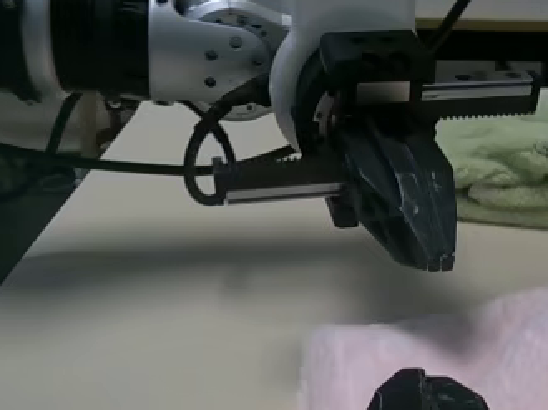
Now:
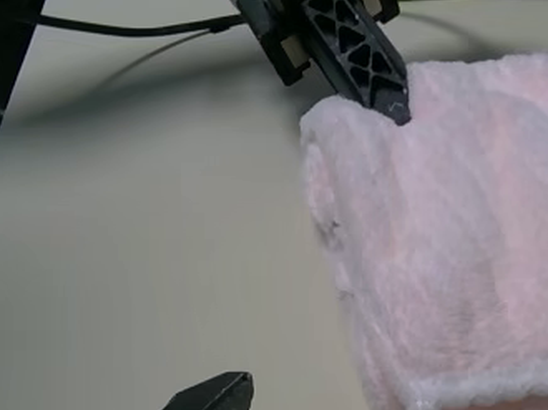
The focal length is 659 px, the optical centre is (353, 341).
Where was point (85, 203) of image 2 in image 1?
[46, 394]
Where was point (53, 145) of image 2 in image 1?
[44, 314]
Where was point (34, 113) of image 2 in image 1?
[40, 273]
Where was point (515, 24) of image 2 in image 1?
out of view
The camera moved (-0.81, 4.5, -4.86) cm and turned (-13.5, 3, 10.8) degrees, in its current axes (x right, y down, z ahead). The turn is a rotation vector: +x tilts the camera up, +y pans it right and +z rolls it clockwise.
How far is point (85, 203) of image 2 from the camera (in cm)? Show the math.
In image 1: (46, 394)
Lens distortion: small
Without the rotation = (46, 394) rotated by (13.5, -3, -10.8) degrees = (5, 300)
Shift in y = 300 − 203 = 97 px
Pixels from centre = 300 − 341 = -41 px
Depth = (focal length × move down − pixels from centre × move ahead) ÷ shift = (659 × 4.5 − (-41) × (-4.86)) ÷ 97 = (2965.5 − 199.26) ÷ 97 = 2766.24 ÷ 97 = 28.5 cm
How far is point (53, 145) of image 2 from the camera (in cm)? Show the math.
In image 1: (44, 314)
Lens distortion: small
Without the rotation = (44, 314) rotated by (13.5, -3, -10.8) degrees = (-23, 218)
Shift in x = -23 − 53 = -76 px
Pixels from centre = -23 − 353 = -376 px
Depth = (focal length × move right − pixels from centre × move ahead) ÷ shift = (659 × (-0.81) − (-376) × (-4.86)) ÷ (-76) = (-533.79 − 1827.36) ÷ (-76) = -2361.15 ÷ (-76) = 31.1 cm
